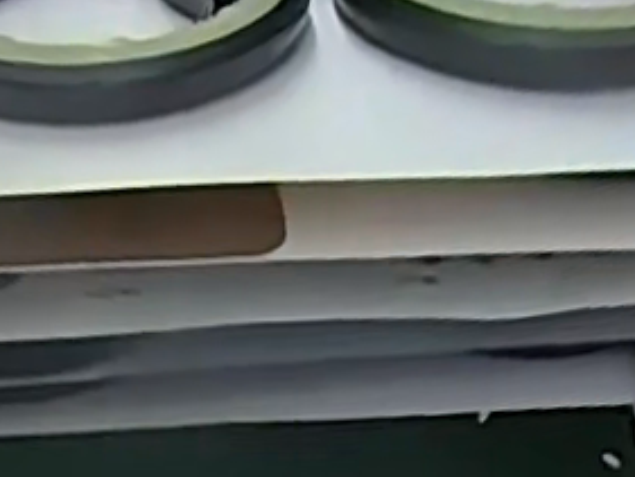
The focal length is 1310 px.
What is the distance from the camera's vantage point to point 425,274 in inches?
14.99

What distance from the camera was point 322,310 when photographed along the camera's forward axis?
0.383m

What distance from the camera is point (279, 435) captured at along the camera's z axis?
43.0cm

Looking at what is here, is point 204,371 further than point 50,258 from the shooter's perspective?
Yes

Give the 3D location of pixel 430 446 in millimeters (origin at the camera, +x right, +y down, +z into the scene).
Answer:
(35, 66, 431)

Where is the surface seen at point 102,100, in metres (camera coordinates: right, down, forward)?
(-0.061, -0.040, 0.373)

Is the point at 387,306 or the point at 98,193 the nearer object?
the point at 98,193

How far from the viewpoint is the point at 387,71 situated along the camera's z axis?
41.0 cm

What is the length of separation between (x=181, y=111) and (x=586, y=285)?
12.5 cm

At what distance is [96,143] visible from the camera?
0.365m

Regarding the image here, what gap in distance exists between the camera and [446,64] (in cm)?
40.7

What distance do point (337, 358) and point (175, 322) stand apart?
2.29 inches

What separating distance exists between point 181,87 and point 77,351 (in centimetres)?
8.7

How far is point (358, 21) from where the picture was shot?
1.380ft

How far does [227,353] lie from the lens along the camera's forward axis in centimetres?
40.4

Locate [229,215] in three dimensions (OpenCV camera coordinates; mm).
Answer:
(-24, -6, 359)

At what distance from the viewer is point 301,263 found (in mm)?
372

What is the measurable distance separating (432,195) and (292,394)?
0.297ft

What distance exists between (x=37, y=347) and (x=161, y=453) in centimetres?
6.2

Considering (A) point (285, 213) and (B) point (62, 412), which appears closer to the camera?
(A) point (285, 213)

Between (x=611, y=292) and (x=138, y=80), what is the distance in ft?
0.481
